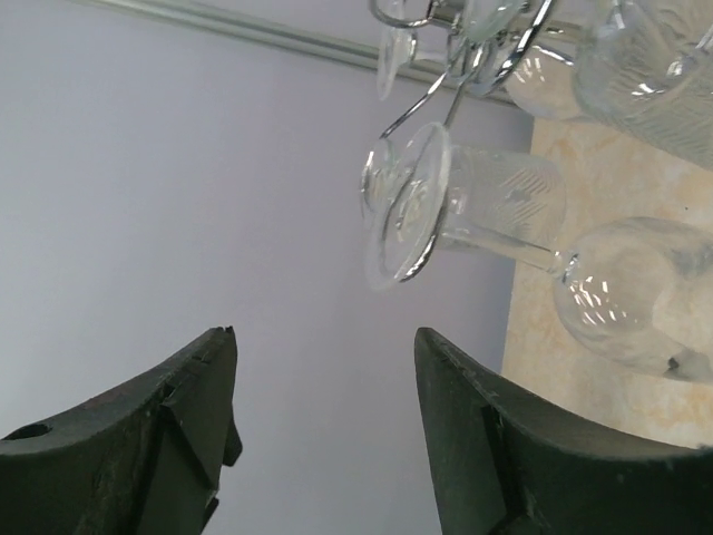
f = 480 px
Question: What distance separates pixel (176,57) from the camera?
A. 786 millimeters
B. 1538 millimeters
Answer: A

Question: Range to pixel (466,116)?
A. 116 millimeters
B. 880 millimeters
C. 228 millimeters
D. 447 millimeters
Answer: B

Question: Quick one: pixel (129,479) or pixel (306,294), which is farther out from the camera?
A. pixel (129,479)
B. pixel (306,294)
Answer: B

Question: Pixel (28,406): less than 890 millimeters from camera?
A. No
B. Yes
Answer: B

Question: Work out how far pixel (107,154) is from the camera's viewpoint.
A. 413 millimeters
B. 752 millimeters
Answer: B

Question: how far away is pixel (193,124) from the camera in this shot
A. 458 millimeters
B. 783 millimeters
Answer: B

